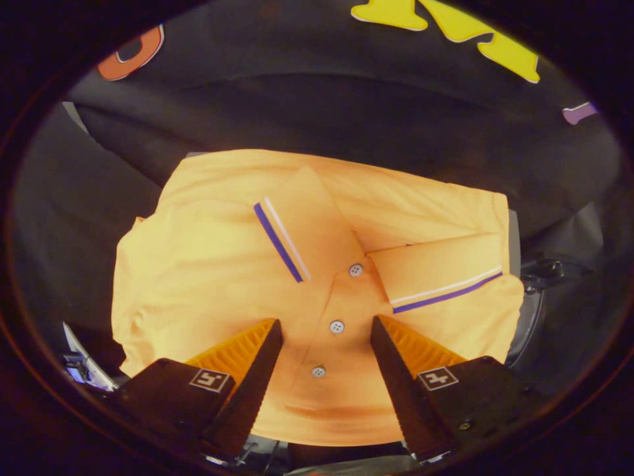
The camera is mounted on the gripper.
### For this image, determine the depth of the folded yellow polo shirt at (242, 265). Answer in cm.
13.3

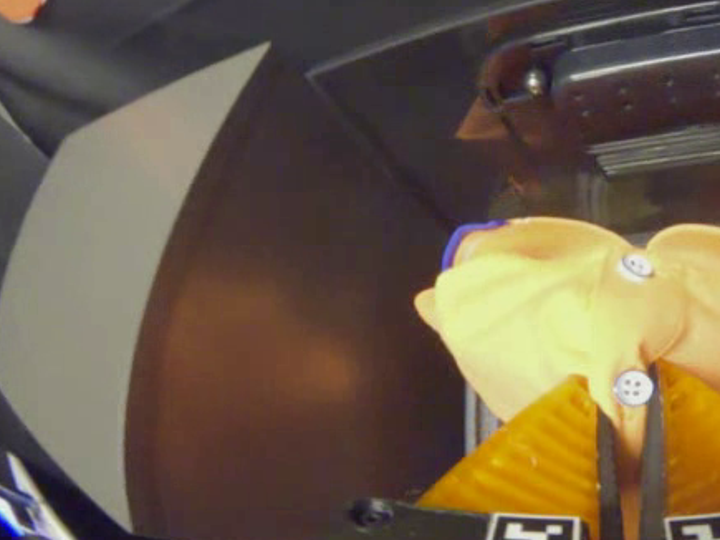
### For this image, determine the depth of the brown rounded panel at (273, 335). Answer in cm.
31.2

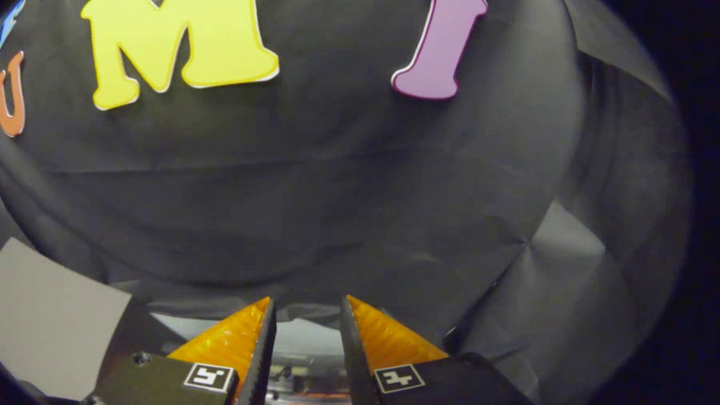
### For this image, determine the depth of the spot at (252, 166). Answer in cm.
40.7

